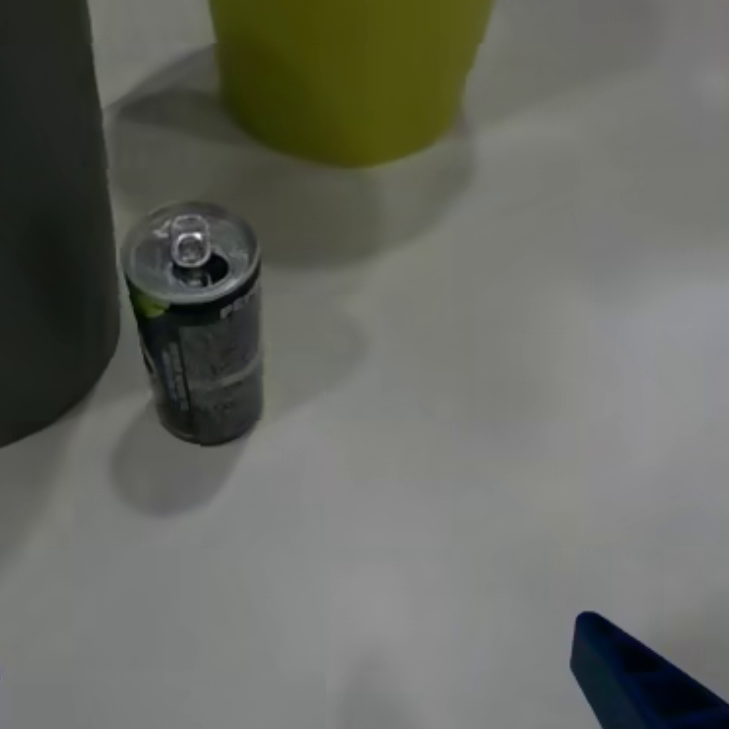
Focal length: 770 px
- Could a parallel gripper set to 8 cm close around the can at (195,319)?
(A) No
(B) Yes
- (B)
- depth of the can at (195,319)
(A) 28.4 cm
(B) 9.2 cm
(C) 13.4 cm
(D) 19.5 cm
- (A)
